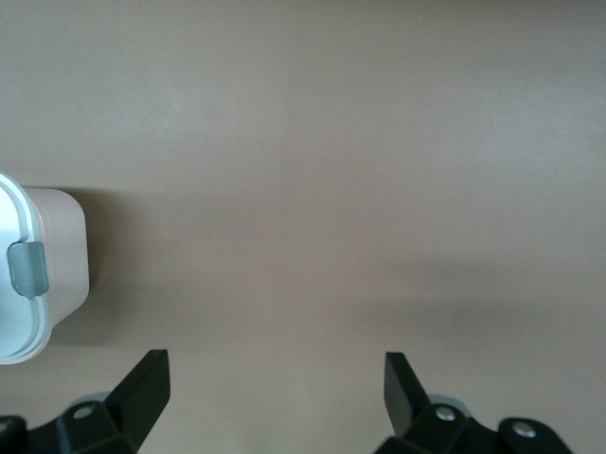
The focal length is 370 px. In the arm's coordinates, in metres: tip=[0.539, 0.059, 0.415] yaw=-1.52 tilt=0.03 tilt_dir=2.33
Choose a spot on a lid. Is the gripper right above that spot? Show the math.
Lid: at (24, 278)
Where the gripper would land: (301, 230)
Gap right in the image ≈ -0.320 m
Gap up in the image ≈ -0.030 m
Image right, in the arm's axes = (cos(yaw), sin(yaw)) = (cos(-1.52), sin(-1.52)) = (0.051, -0.999)
Image up, in the arm's axes = (-sin(yaw), cos(yaw)) = (0.999, 0.051)
Move = gap right × image right + gap up × image up = -0.320 × (0.051, -0.999) + (-0.030) × (0.999, 0.051) = (-0.046, 0.318) m
Goal = tip + move = (0.539, 0.059) + (-0.046, 0.318) = (0.493, 0.377) m
Distance to move = √((-0.046)² + 0.318²) = 0.321 m
Lined up (within 0.02 m)? 0.321 ≥ 0.02, so no
